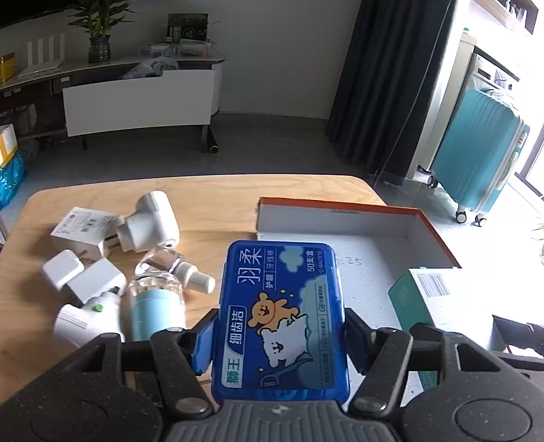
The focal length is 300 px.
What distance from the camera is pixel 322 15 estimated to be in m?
1.266

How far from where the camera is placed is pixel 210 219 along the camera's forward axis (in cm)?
36.6

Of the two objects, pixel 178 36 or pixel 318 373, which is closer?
pixel 318 373

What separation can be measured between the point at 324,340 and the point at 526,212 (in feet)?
7.590

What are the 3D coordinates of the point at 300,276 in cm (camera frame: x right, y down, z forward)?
(1.3, 2.5, 13.8)

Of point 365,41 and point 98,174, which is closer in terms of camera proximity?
point 98,174

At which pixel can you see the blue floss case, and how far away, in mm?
(281, 318), 123 mm

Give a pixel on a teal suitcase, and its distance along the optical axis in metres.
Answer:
(475, 160), 1.105 metres

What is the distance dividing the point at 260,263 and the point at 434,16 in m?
1.245

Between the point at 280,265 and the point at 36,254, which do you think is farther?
the point at 36,254

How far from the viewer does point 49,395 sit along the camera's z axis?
51mm

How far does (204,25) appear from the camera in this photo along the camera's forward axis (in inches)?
45.44

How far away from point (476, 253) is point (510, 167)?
43.0 centimetres

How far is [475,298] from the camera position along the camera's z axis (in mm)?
173

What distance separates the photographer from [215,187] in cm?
42.4

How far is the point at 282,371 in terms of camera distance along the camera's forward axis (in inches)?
4.19

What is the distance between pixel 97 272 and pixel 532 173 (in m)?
2.862

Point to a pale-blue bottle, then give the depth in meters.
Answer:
(154, 314), 0.203 meters

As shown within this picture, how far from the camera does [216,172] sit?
1186 mm

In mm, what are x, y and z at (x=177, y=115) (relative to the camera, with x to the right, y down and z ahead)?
(-358, -403, 1063)

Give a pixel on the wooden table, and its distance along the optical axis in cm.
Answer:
[32, 334], 20.0 cm

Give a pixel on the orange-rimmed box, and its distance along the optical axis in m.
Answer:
[429, 229], 0.351 m
